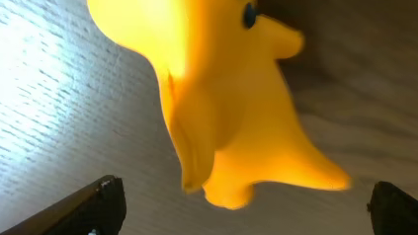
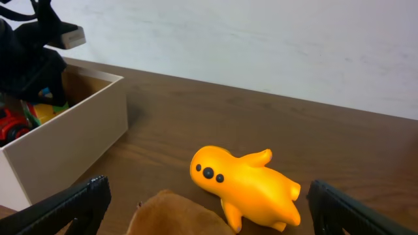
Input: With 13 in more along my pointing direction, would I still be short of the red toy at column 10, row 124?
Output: no
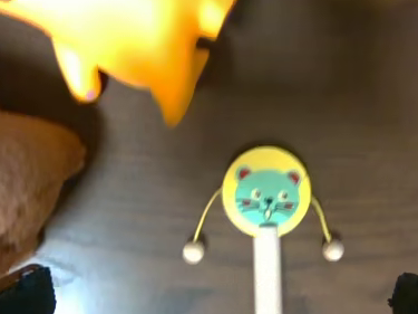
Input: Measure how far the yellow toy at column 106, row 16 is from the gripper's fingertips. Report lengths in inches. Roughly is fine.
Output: 5
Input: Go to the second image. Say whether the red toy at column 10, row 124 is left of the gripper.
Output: yes
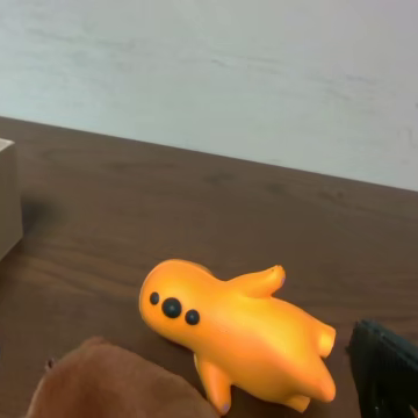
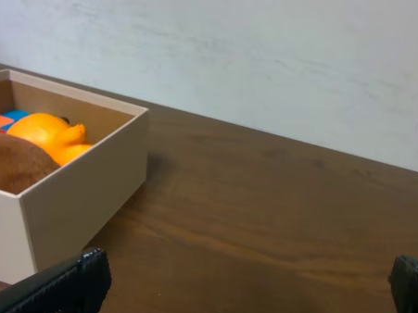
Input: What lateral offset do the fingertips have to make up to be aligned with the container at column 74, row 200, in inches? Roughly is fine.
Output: left 6
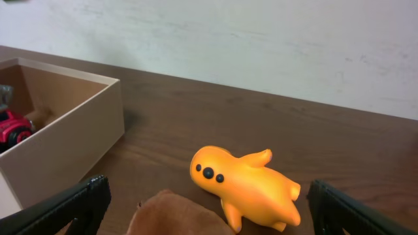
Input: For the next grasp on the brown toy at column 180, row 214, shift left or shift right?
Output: left
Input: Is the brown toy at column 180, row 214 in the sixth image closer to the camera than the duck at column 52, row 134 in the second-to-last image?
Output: yes
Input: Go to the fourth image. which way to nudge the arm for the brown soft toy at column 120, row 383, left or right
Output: left
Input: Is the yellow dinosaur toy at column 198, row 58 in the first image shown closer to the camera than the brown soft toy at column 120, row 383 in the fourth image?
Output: yes
